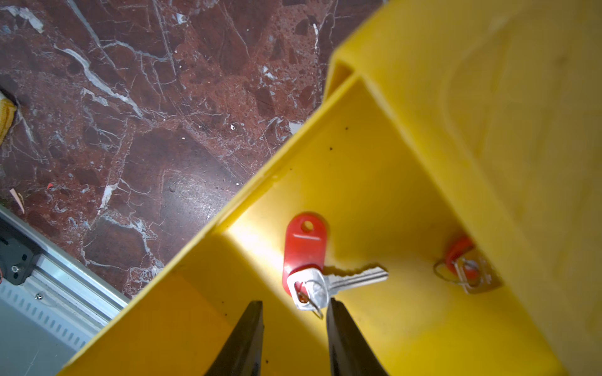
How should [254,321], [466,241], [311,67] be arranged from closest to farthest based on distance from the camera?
[254,321] → [466,241] → [311,67]

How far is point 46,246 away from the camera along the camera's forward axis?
30.9cm

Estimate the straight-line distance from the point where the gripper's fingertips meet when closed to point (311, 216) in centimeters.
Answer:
4.1

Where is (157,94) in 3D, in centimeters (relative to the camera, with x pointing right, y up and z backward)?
(-16.7, 10.8, -25.8)

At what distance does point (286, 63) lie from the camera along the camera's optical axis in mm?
241

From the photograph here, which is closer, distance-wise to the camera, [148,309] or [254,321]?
[254,321]

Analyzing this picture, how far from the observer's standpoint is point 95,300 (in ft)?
1.051

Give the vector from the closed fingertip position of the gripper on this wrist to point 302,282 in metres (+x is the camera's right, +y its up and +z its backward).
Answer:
(0.004, 0.003, -0.022)

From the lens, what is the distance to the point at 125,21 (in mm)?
244

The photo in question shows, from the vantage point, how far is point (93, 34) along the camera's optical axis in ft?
0.820

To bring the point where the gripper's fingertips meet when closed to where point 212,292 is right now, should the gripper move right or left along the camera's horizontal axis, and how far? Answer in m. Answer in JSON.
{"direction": "left", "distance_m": 0.052}

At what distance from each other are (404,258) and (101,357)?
13.9cm

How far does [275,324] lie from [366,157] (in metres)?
0.107

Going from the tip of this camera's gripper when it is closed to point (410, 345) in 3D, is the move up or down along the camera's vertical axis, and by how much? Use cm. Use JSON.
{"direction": "down", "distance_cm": 3.3}

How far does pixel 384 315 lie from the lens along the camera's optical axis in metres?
0.119

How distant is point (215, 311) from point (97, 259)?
0.294 meters

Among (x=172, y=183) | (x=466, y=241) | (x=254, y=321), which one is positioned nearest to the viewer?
(x=254, y=321)

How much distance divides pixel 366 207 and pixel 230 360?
8.1 cm

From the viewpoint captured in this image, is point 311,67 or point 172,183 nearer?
point 311,67

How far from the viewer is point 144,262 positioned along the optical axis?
0.304 metres

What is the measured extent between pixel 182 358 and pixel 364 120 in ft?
0.462

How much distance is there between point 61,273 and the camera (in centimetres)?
31.6

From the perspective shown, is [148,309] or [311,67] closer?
[148,309]

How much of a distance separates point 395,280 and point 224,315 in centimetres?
10.5

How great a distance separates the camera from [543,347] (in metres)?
0.111

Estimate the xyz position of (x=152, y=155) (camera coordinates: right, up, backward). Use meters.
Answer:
(-0.183, 0.040, -0.273)

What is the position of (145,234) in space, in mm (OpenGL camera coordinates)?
(-207, -59, -295)
